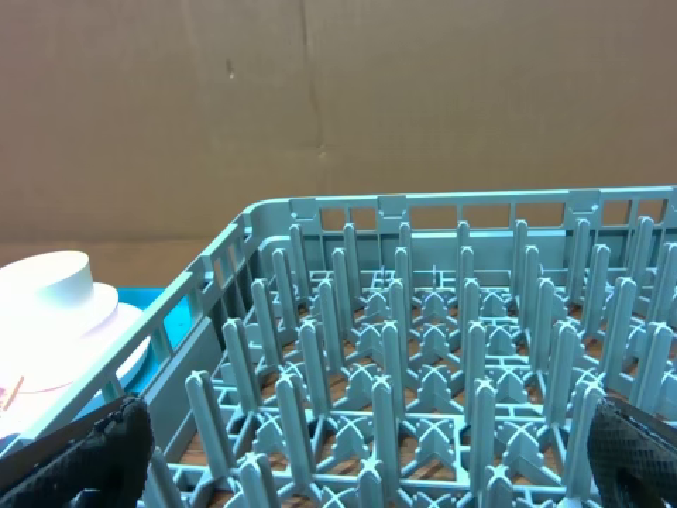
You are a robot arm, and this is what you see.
Question: Answer this for the image: the spot at (533, 215) closer to the camera than the spot at (429, 487)?
Answer: no

Question: What distance separates the spot at (95, 377) from the camera (mm)?
Answer: about 254 mm

Question: Given the spot at (137, 409) and the spot at (490, 297), return the one farther from the camera.
Answer: the spot at (490, 297)

Question: Estimate how far the spot at (533, 215) lies from the spot at (44, 472) in the physical scene. I need it in mm.
Answer: about 514 mm

Question: How far apart, point to point, are the spot at (95, 377) and the spot at (137, 409) (mm)?
Answer: about 188 mm

Question: Is the gap between the camera and the spot at (267, 340) smaller than 700 mm?
Answer: yes

Question: Camera distance of the spot at (44, 472) (mm)?
Answer: about 68 mm

